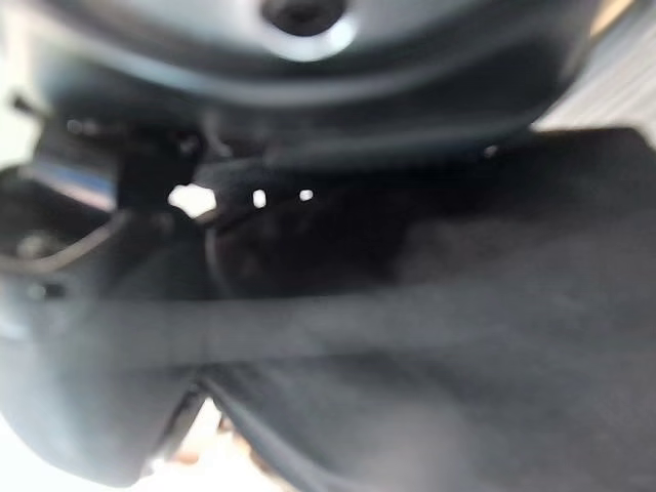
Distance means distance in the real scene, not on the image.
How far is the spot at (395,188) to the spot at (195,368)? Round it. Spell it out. Six centimetres.
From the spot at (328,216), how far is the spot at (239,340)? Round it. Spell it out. Four centimetres.
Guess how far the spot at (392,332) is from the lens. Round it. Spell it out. Seven centimetres.
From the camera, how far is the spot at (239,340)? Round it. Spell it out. Seven centimetres.
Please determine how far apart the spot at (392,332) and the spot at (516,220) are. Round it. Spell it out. Four centimetres.
